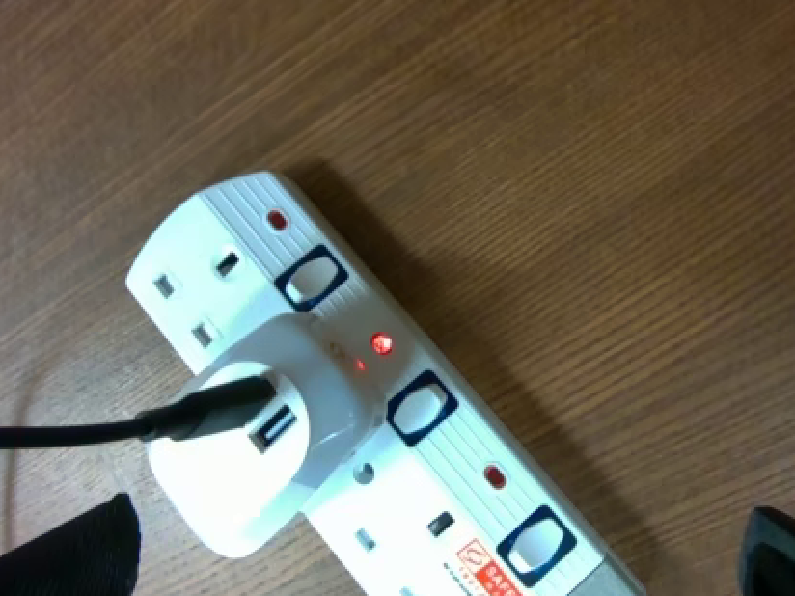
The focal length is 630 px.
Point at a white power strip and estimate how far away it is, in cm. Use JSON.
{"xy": [487, 569], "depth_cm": 18.8}
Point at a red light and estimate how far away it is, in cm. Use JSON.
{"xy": [383, 344], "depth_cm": 20.0}
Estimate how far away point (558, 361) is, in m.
0.206
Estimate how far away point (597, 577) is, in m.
0.185
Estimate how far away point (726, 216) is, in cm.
19.2
